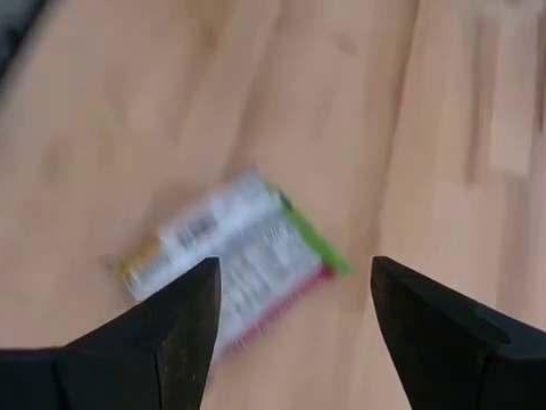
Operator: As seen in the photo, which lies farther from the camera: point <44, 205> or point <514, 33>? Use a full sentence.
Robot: Measured from the camera, the farther of point <44, 205> and point <514, 33> is point <514, 33>.
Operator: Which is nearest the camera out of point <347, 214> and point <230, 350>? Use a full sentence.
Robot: Looking at point <347, 214> and point <230, 350>, what sits nearer the lens is point <230, 350>.
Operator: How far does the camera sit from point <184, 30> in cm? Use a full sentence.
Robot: The scene depth at point <184, 30> is 34.0 cm.
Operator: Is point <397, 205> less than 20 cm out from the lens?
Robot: no
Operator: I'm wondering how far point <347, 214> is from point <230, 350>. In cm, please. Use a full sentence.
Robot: The direct distance between point <230, 350> and point <347, 214> works out to 14.2 cm.
